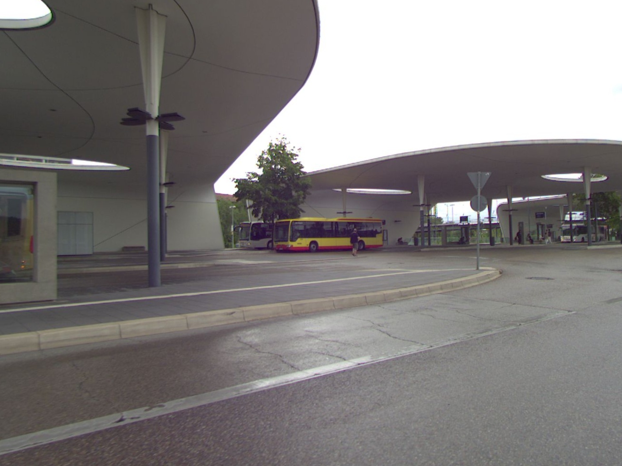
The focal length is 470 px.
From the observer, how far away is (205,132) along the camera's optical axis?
2618 cm

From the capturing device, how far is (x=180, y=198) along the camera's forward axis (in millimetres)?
50108

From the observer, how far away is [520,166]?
134ft

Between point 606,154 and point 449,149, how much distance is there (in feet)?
42.3

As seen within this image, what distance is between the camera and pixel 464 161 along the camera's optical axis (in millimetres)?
37681

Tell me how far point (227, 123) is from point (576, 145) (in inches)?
1018

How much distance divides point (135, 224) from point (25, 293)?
131 ft

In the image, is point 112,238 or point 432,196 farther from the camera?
point 432,196

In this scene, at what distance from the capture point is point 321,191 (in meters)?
58.8

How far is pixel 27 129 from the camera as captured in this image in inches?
965

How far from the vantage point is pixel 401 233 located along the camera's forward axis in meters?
72.3

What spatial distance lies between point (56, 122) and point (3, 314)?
1835cm

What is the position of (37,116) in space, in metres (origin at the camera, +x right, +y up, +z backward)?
(-12.75, 5.24, -22.11)

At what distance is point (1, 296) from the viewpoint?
8.94m

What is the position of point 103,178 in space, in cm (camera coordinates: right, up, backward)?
(-1843, 469, -4217)

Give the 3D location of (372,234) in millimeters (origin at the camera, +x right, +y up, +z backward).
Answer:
(6000, -153, -46685)

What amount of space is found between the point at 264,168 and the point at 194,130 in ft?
53.3

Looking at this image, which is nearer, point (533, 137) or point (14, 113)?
point (14, 113)

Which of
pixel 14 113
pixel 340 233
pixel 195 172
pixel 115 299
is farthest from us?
pixel 340 233

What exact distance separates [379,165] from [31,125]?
86.6 feet

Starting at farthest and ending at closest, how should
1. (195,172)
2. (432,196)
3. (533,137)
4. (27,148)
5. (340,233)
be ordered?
(432,196), (340,233), (195,172), (533,137), (27,148)

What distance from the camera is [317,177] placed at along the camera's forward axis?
47181 mm

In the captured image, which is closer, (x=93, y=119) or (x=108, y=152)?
(x=93, y=119)
